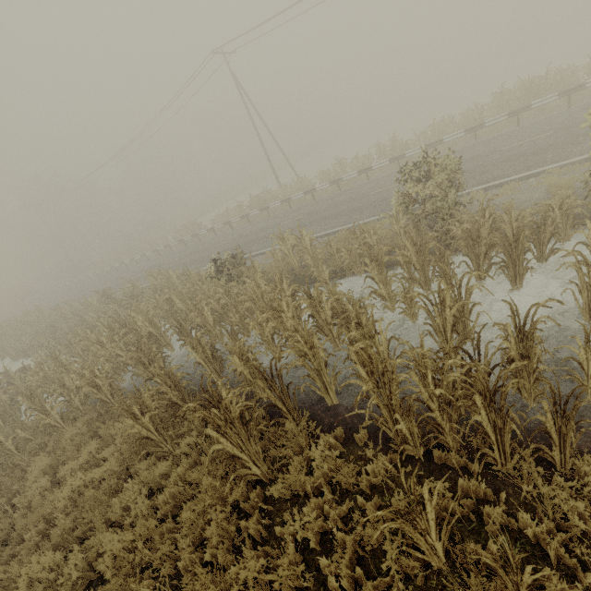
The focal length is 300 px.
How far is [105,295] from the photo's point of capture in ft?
55.3

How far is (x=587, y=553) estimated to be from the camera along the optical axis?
3035mm

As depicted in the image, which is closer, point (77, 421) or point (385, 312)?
point (385, 312)

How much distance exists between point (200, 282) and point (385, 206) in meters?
8.72

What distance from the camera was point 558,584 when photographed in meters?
2.76

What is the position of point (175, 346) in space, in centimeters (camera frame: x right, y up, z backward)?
(-467, -200, -1153)

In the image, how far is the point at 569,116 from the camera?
12.7 m

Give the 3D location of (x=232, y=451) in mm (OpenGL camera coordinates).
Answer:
(-992, -2439, -4633)

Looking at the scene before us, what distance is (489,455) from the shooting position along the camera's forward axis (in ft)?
12.0

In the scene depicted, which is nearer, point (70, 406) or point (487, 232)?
point (487, 232)

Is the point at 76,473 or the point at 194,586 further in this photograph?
the point at 76,473

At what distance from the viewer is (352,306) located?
23.7ft

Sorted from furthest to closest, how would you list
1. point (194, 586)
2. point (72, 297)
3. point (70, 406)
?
point (72, 297), point (70, 406), point (194, 586)

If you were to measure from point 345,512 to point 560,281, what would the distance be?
21.0 ft

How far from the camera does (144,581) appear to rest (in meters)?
4.40

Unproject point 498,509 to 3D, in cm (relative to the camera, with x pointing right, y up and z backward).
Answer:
(228, -240, -332)

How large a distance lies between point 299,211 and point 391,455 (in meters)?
17.2

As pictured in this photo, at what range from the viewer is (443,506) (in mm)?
3742

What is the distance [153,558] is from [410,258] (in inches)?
299

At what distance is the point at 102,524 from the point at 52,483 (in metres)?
3.11

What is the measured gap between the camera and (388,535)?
11.5 feet

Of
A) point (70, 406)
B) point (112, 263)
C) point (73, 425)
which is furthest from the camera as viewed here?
point (112, 263)
